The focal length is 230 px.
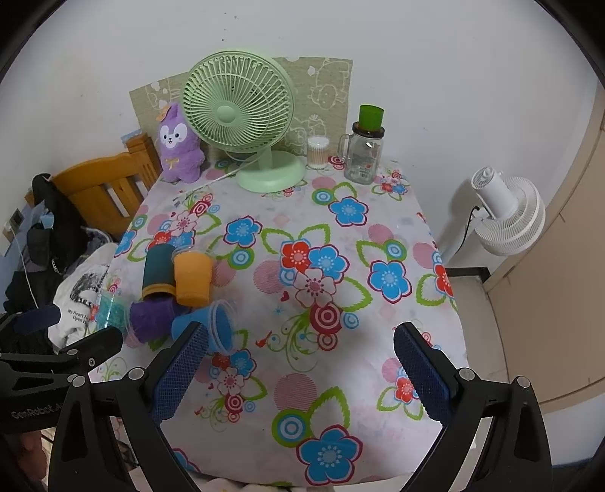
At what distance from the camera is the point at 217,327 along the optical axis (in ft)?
0.98

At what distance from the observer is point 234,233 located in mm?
451

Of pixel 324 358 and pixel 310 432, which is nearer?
pixel 310 432

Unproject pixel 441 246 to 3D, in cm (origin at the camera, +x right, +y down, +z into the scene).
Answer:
(66.1, -5.8, 94.7)

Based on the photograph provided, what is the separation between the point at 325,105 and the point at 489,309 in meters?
1.45

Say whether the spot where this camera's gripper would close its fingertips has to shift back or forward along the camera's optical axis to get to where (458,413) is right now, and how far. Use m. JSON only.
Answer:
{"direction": "back", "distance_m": 0.082}

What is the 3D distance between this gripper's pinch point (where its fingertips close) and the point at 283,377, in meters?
0.21

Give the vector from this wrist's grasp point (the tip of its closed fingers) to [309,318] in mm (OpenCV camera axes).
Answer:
(13, 54, 219)

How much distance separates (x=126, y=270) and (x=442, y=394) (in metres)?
0.54

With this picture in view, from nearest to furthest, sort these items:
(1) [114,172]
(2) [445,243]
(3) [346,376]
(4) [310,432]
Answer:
(4) [310,432] < (3) [346,376] < (1) [114,172] < (2) [445,243]

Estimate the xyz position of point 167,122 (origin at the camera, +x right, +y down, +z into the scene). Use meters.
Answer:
(-0.347, -0.356, 0.456)

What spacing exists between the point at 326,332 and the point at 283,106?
1.219 feet

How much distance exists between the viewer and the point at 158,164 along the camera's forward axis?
0.59 metres

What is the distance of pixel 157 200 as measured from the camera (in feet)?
1.74

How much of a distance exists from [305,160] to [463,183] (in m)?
0.59

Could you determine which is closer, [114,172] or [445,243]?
[114,172]

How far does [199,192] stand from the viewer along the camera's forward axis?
534mm

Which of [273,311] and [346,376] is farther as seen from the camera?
[273,311]

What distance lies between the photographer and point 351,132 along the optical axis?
562mm

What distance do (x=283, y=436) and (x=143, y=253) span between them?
0.45 metres

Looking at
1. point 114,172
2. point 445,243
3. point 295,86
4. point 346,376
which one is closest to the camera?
point 346,376

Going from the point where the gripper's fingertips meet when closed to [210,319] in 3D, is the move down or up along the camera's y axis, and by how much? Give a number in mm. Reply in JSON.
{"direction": "down", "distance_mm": 41}

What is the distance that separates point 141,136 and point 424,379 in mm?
761

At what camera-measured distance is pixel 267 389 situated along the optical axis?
28.6 cm

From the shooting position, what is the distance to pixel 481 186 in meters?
0.50

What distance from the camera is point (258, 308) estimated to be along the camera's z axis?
1.175 ft

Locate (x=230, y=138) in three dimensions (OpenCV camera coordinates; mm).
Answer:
(-130, -223, 377)
